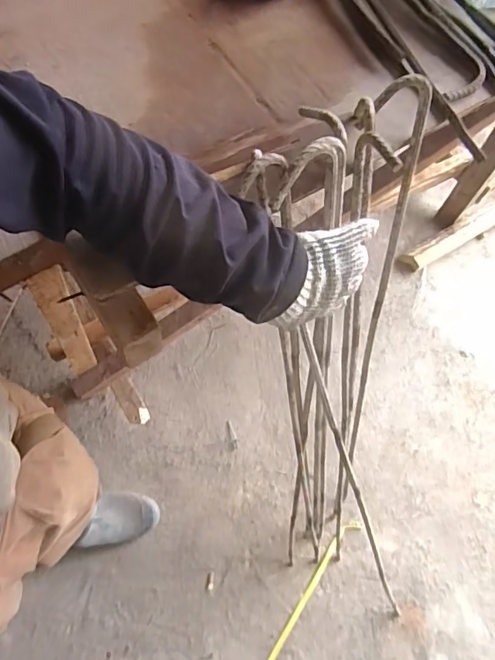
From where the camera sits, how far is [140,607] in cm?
118.2

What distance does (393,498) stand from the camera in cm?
134.2

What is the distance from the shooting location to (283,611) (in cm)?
122.0

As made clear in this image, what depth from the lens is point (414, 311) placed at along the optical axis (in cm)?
150.5

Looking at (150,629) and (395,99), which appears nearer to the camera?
(395,99)

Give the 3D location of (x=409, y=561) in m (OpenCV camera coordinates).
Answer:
(0.381, 0.546, 1.295)

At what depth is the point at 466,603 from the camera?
1.280 meters

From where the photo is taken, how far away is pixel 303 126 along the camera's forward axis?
1.668ft

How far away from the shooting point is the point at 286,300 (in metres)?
0.431

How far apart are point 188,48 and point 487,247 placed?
1348 mm

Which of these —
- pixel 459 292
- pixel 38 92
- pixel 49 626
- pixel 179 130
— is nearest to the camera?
pixel 38 92

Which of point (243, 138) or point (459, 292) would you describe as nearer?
point (243, 138)

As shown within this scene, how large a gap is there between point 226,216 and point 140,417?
2.769ft

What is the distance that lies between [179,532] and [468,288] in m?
1.086

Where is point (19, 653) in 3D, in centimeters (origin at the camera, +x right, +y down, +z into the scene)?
(-50.6, 69.5, 111.6)

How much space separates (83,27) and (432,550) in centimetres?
133.6

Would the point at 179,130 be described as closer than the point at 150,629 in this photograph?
Yes

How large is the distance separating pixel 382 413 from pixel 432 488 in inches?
8.42

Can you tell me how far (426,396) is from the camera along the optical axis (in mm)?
1437

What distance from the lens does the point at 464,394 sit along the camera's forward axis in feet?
4.757

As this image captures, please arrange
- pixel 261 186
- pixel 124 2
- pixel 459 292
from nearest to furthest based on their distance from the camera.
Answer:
pixel 261 186 < pixel 124 2 < pixel 459 292

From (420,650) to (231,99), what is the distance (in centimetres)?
126.2

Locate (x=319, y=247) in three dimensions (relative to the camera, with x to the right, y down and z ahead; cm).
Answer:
(6.2, -7.9, 45.5)
